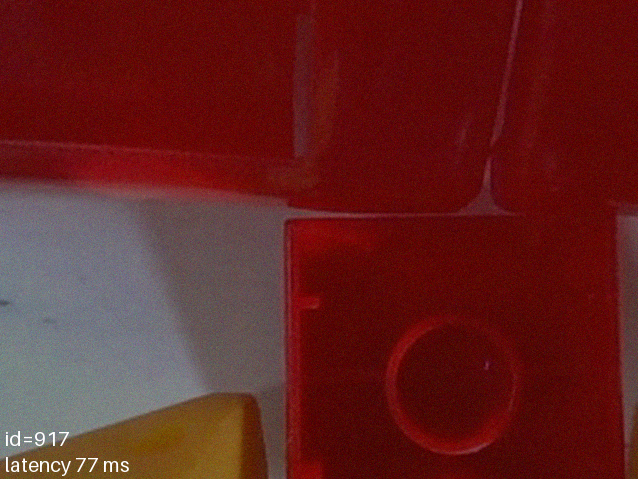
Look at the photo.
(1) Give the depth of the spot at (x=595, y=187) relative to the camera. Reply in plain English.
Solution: Relative to the camera, the spot at (x=595, y=187) sits at a depth of 7.3 centimeters.
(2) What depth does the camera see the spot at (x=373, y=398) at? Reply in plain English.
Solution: The camera depth at the spot at (x=373, y=398) is 8.5 centimeters.
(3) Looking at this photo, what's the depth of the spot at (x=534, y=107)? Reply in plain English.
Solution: Along the camera's viewing axis, the spot at (x=534, y=107) is 6.7 centimeters out.
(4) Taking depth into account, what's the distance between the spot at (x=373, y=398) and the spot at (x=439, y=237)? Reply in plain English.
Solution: The real-world distance between the spot at (x=373, y=398) and the spot at (x=439, y=237) is approximately 1.6 centimeters.
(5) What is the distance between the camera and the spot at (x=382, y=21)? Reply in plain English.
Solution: From the lens, the spot at (x=382, y=21) is about 6.3 centimeters away.
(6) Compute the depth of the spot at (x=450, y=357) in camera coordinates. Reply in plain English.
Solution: From the viewpoint of this photo, the spot at (x=450, y=357) is 8.5 centimeters away.
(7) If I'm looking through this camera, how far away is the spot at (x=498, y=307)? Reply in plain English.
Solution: From the look of it, the spot at (x=498, y=307) is 8.4 centimeters from the camera.
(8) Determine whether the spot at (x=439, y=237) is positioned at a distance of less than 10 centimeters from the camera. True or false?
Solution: True.
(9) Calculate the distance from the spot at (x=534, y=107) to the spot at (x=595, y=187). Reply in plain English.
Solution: A straight line from the spot at (x=534, y=107) to the spot at (x=595, y=187) would be 1.1 centimeters long.
